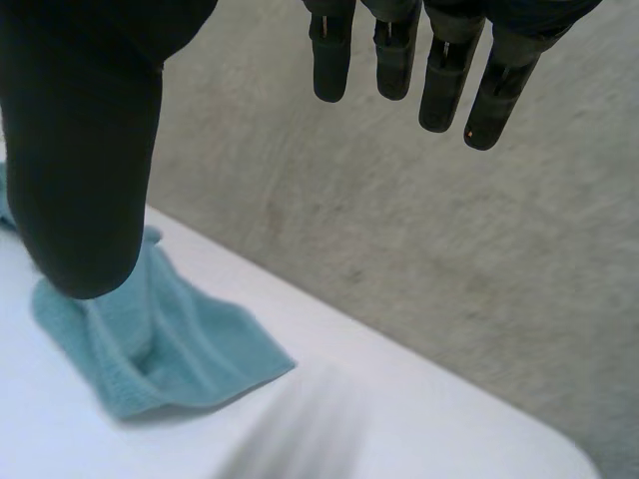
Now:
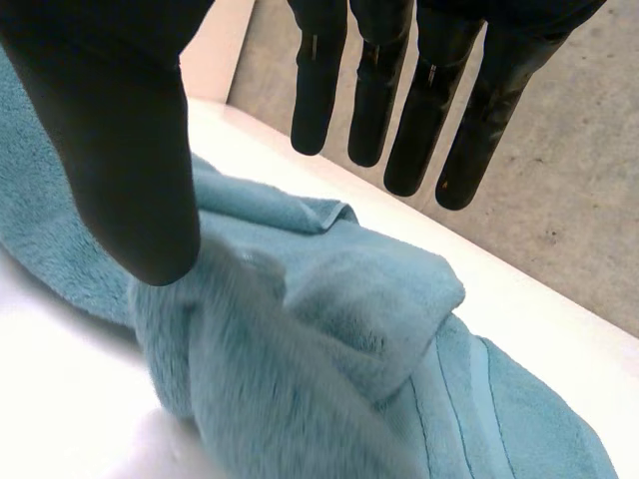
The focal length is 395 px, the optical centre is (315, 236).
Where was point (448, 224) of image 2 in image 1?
[271, 267]
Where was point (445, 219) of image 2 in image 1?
[267, 262]
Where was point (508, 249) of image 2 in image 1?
[322, 289]
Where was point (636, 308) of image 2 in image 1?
[421, 333]
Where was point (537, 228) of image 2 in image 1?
[343, 269]
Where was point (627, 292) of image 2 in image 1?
[414, 320]
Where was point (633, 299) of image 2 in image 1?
[418, 326]
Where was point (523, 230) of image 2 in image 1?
[332, 271]
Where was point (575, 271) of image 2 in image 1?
[375, 306]
